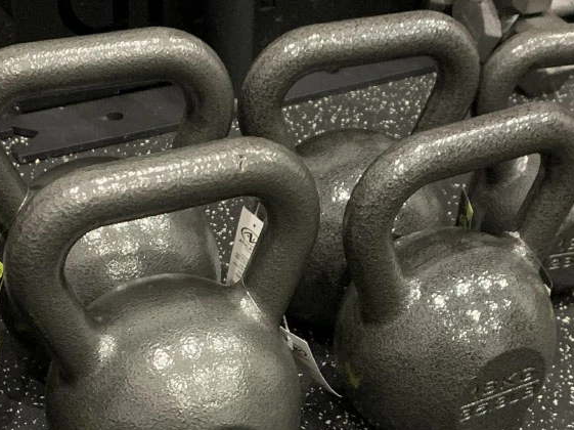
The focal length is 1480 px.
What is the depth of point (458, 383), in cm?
105.9
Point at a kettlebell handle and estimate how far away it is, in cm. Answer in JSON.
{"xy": [155, 199], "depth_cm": 93.7}
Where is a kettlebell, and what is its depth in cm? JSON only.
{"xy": [171, 338], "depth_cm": 98.8}
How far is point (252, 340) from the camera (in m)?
1.01
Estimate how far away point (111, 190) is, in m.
0.92
